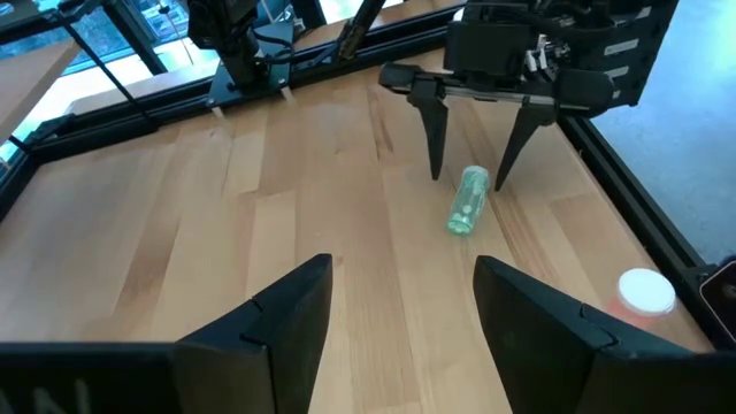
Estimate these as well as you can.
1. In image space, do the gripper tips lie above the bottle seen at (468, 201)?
Nope
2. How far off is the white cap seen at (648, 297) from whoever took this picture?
203 millimetres
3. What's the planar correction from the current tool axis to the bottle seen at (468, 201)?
Right 74 millimetres and down 49 millimetres
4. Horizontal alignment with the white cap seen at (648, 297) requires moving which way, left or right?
Right
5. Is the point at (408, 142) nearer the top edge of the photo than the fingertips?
Yep
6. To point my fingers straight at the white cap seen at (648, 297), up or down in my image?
Down
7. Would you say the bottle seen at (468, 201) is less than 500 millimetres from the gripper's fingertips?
Yep
